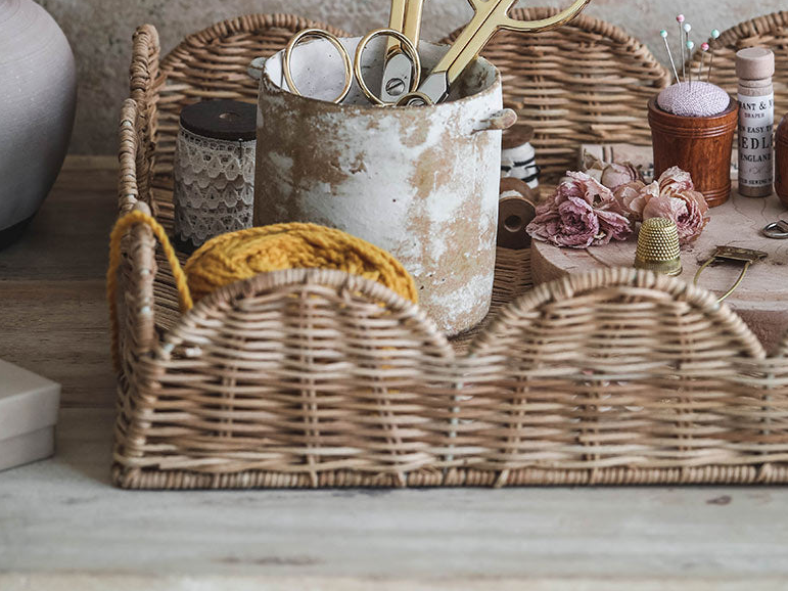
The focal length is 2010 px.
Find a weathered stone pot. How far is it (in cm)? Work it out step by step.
Pixel: (389, 172)
Edges: (263, 78), (494, 252)
Size in pixels = √((494 - 263)² + (252 - 78)²) = 289 px
Actual size ≈ 11.5 cm
Distance = focal length · actual size / size in pixels = 2010 · 11.5 / 289 = 80.0 cm
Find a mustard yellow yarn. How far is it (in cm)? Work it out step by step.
Pixel: (257, 259)
Edges: (106, 271), (391, 256)
Size in pixels = √((391 - 106)² + (271 - 256)²) = 285 px
Actual size ≈ 10.9 cm
Distance = focal length · actual size / size in pixels = 2010 · 10.9 / 285 = 76.9 cm
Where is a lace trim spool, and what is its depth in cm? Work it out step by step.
Pixel: (214, 170)
Edges: (196, 247), (224, 100)
Size in pixels = √((224 - 196)² + (247 - 100)²) = 150 px
Actual size ≈ 6.7 cm
Distance = focal length · actual size / size in pixels = 2010 · 6.7 / 150 = 89.8 cm
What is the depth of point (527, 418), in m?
0.74
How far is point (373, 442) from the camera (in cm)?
74.3
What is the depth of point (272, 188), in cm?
81.2
